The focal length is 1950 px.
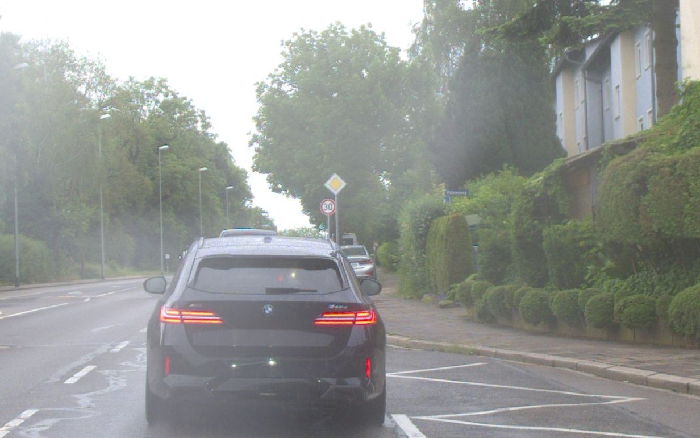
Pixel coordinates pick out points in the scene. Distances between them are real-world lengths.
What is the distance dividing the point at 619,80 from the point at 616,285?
5377 cm

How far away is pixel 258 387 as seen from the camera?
14.2 metres

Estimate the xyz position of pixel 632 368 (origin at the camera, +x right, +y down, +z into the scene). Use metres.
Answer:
(3.10, 1.63, 21.46)

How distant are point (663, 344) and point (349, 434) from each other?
12026 millimetres

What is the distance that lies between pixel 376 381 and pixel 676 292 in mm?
12486

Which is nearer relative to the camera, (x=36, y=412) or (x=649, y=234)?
(x=36, y=412)

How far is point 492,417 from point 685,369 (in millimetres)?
4659

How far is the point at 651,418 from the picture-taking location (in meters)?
16.5

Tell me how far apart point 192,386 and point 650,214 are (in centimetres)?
1241

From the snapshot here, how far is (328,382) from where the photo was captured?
1415 centimetres

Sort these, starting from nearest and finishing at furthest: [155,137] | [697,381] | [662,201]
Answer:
[155,137] → [697,381] → [662,201]

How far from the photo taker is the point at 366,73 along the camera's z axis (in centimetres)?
7061

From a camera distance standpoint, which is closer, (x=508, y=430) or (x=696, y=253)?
(x=508, y=430)

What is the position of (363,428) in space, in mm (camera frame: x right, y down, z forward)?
(98, 1520, 14272)

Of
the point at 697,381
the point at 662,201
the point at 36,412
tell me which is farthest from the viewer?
the point at 662,201

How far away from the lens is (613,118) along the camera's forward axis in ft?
264

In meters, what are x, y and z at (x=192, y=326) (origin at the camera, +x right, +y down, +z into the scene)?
(-1.14, 0.77, 14.12)

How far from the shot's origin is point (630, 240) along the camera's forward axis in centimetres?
2606

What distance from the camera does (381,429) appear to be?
14.2m

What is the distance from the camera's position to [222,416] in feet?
46.2

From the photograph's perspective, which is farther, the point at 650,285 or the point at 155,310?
the point at 650,285

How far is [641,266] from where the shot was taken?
27592mm

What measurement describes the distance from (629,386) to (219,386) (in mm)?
6821
